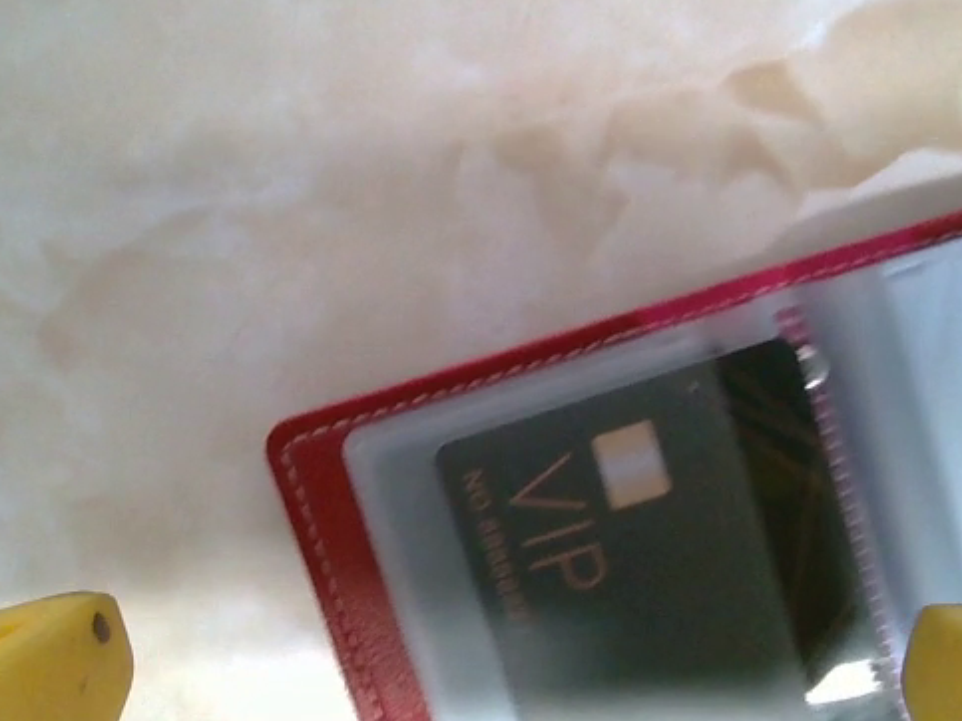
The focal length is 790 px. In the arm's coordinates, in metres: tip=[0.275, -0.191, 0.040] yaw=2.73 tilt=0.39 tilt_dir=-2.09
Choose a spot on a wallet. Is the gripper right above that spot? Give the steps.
Wallet: pixel (628, 556)
Going straight down, the gripper lands at: (510, 572)
Offset right in the image: about 0.018 m
Offset up in the image: about 0.002 m
Image right, in the arm's axes = (cos(yaw), sin(yaw)) = (cos(2.73), sin(2.73)) = (-0.916, 0.400)
Image up, in the arm's axes = (-sin(yaw), cos(yaw)) = (-0.400, -0.916)
Move = offset right * image right + offset up * image up = 0.018 * (-0.916, 0.400) + 0.002 * (-0.400, -0.916) = (-0.017, 0.005) m
New position = tip + move = (0.275, -0.191) + (-0.017, 0.005) = (0.258, -0.186) m
Length of the move = sqrt((-0.017)^2 + 0.005^2) = 0.018 m
Lined up (within 0.02 m)? 0.018 < 0.02, so yes
